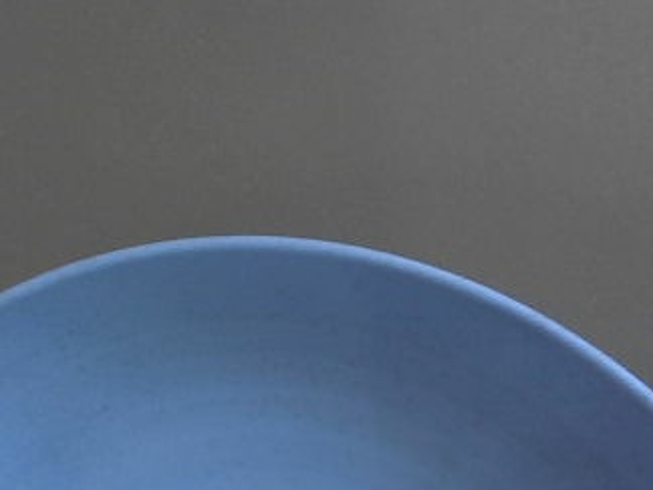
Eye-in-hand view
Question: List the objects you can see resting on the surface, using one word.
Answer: Bowl

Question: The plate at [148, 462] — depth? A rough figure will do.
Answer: 20 centimeters.

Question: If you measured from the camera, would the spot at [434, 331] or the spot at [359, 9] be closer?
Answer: The spot at [434, 331].

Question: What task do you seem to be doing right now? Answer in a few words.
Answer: Unclear; perhaps approaching a blue dish.

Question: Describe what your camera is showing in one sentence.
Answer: Part of a smooth blue bowl or dish with a curved rim is seen up close against a plain grey surface.

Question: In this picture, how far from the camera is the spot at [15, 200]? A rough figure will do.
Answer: 22 centimeters.

